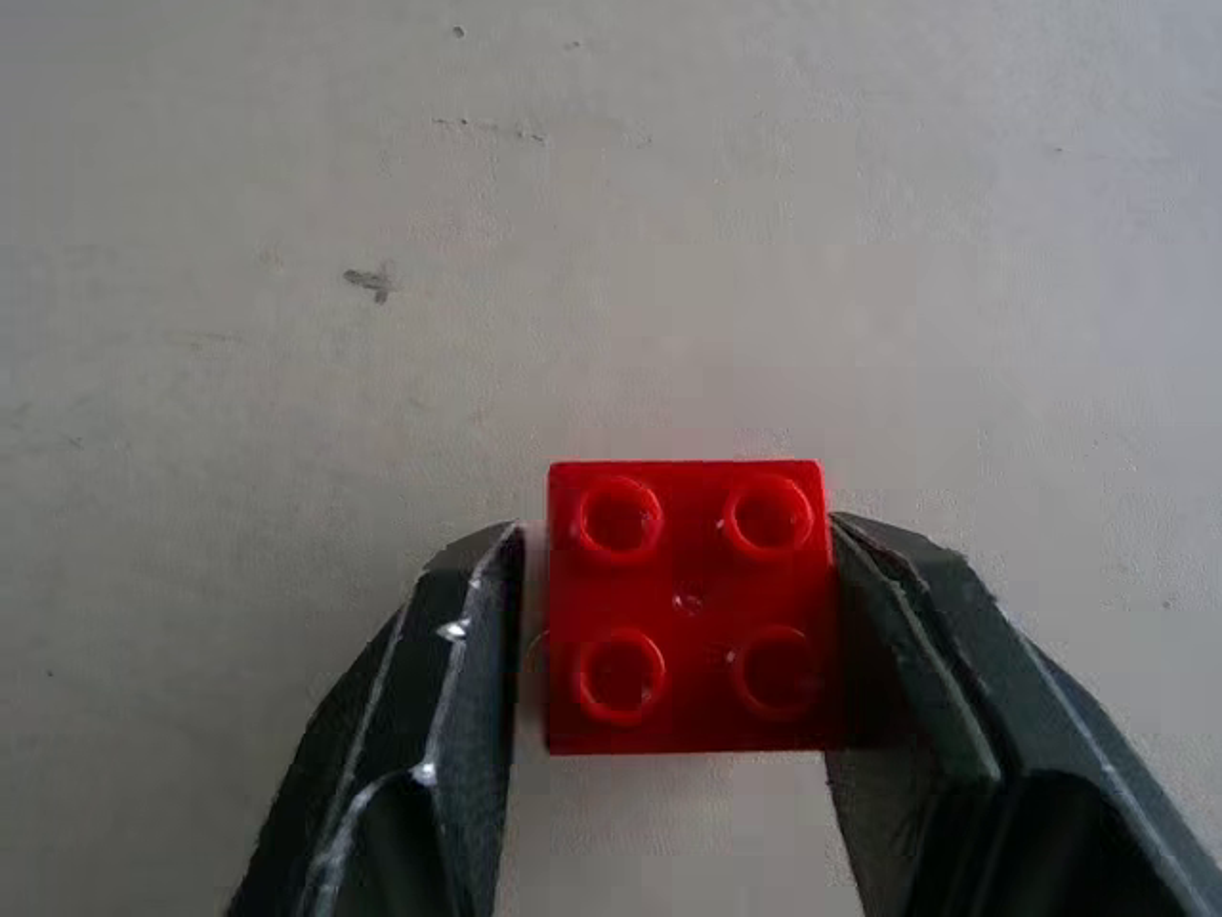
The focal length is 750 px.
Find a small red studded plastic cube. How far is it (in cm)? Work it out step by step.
Position in the image: (690, 568)
Opposite edges: (549, 608), (836, 606)
Size in pixels = √((836 − 549)² + (608 − 606)²) = 287 px
Actual size ≈ 3.2 cm
Distance = focal length × actual size / size in pixels = 750 × 3.2 / 287 = 8.4 cm
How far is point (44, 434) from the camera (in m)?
0.117
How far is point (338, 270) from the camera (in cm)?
12.8
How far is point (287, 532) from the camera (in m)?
0.116
